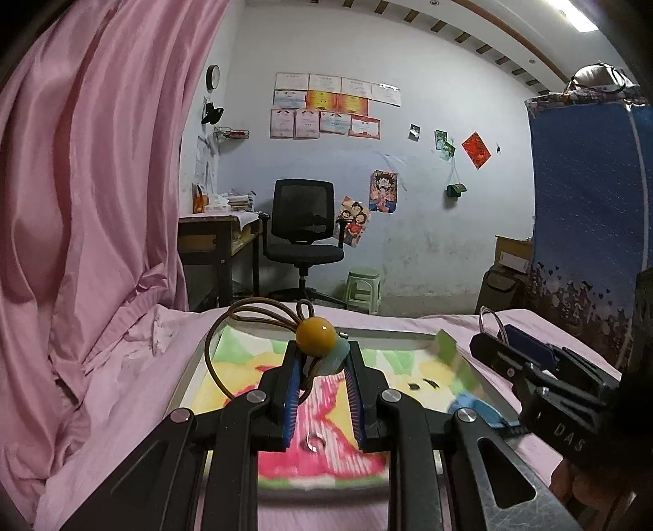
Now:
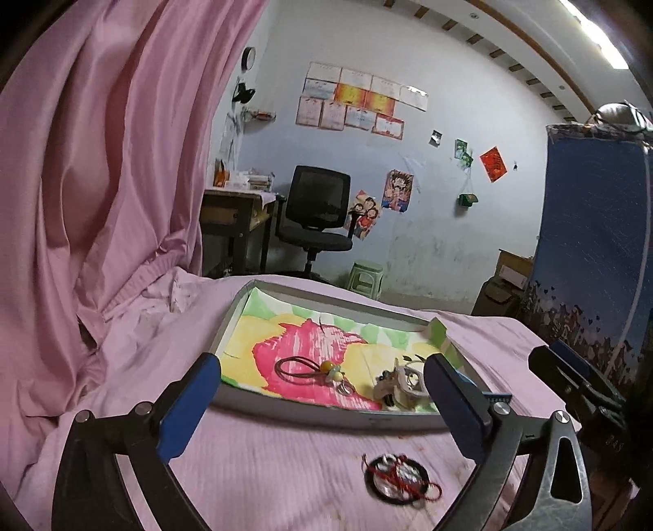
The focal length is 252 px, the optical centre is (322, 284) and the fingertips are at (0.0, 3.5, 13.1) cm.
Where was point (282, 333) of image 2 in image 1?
[259, 380]
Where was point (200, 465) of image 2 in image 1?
out of view
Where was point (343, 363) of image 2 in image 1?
[335, 409]
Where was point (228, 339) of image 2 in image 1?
[194, 395]
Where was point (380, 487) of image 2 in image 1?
out of view
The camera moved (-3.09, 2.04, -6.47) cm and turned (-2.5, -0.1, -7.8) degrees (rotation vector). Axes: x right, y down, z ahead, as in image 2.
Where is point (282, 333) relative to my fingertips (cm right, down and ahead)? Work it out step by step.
Match in image 1: (259, 380)
Lens distortion: too large to triangulate
Depth by eye: about 34.2 cm
Right of the camera: about -5.6 cm
Down from the camera: about 6.8 cm
Offset = (right, down, depth) - fingertips = (-5.6, 6.8, 34.2) - (0.0, 3.5, 13.1) = (-5.6, 3.3, 21.1) cm
Would closing now pinch that exact spot? no
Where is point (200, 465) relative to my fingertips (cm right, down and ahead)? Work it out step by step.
Match in image 1: out of view, so can't triangulate
Depth by eye: about 13.2 cm
Right of the camera: about -8.9 cm
Down from the camera: about 13.1 cm
Offset = (right, down, depth) - fingertips = (-8.9, 13.1, 13.2) - (0.0, 3.5, 13.1) = (-8.9, 9.6, 0.1) cm
Would closing now pinch that exact spot? no
